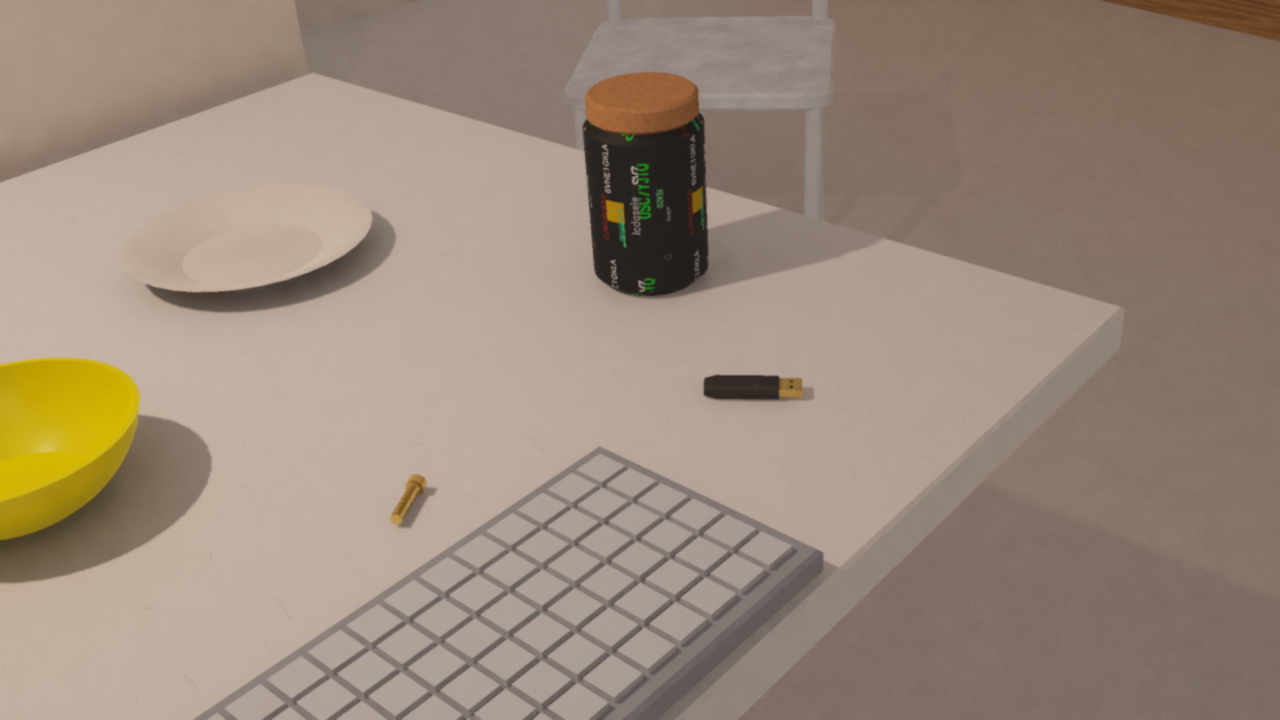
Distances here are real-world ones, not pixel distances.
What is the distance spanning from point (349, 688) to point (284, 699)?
0.02 meters

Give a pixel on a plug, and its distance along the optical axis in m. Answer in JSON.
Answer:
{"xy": [751, 387], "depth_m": 0.682}

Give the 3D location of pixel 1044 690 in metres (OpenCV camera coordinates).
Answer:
(0.489, 0.400, 1.602)

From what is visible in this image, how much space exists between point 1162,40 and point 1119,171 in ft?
3.06

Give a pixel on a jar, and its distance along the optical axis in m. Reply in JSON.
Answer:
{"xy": [646, 182], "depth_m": 0.746}

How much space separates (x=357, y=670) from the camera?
1.669 ft

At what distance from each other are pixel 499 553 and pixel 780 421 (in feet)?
0.57

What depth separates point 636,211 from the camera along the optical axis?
755 millimetres

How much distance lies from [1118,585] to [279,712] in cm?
148.4

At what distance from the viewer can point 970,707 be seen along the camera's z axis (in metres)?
1.59

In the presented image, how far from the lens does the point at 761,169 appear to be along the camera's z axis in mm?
3004

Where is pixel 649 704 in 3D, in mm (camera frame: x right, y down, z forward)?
(4, 128, 491)

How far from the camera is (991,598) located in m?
1.75

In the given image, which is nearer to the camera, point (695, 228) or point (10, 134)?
point (695, 228)

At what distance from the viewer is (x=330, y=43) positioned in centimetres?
400.3

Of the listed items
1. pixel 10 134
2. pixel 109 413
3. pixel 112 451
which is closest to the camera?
pixel 112 451

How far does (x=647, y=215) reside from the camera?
2.480 ft

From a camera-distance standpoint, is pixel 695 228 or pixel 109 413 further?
pixel 695 228

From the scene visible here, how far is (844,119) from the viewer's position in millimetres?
3238
